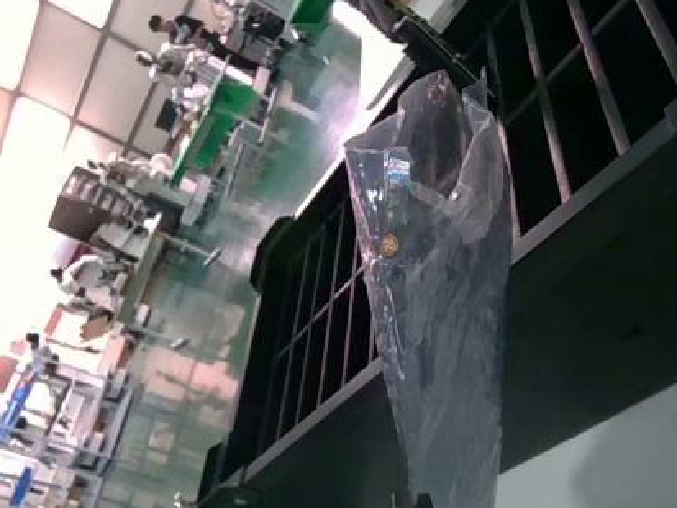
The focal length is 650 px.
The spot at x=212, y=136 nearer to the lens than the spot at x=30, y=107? yes
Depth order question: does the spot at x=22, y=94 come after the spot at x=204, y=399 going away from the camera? yes
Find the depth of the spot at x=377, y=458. 0.49 meters
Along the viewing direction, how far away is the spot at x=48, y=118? 7.96 meters
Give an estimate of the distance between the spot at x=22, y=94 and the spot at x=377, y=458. 8.49 meters
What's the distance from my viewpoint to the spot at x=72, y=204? 7.61 meters
